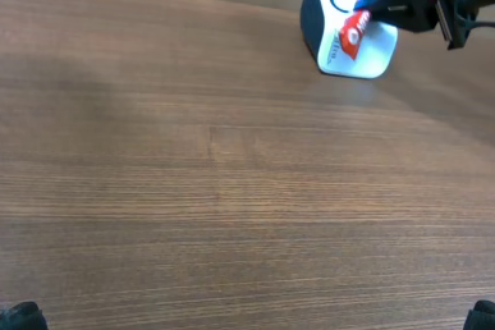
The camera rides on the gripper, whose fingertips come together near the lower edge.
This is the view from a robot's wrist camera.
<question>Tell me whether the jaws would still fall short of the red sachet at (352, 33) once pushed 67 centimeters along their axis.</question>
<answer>Nope</answer>
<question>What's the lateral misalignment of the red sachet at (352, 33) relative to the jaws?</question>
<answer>Right 96 millimeters</answer>
